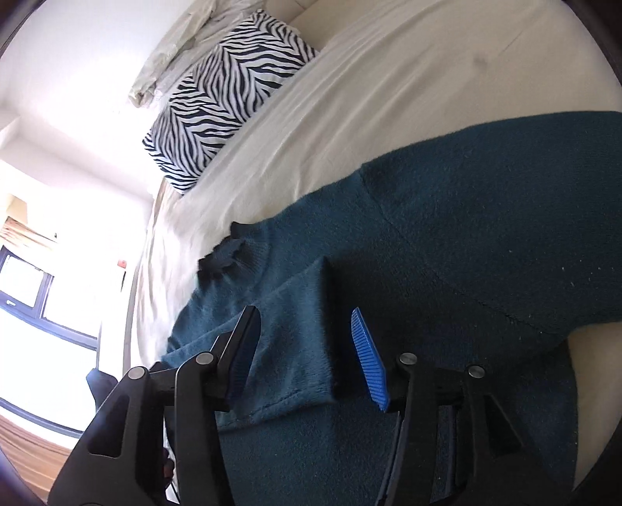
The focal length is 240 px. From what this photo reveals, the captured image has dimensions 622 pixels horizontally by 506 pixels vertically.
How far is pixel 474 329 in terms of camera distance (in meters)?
0.10

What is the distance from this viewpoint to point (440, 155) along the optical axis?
0.462ft

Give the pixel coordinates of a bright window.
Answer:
(39,292)

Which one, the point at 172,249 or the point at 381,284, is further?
the point at 172,249

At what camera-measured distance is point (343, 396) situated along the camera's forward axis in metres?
0.13

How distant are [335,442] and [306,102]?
0.41 metres

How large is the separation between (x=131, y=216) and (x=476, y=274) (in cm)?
238.8

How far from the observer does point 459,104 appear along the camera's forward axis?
0.14 meters

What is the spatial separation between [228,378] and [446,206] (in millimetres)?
147

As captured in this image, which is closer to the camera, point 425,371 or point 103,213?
point 425,371

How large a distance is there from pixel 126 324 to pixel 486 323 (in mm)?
1756

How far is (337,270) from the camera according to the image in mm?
174

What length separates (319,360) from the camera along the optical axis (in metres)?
0.15

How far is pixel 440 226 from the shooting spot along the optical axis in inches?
5.06

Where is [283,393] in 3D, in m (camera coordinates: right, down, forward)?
(-0.016, 0.111, 0.162)

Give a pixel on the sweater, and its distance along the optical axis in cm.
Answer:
(486, 214), 10.9 cm

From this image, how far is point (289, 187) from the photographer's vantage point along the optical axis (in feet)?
0.86

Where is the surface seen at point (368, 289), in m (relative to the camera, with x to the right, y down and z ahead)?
(0.042, 0.025, 0.151)

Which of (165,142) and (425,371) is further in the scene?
(165,142)

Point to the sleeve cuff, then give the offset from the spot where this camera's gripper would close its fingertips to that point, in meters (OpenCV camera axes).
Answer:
(296,331), offset (-0.008, 0.027, 0.050)
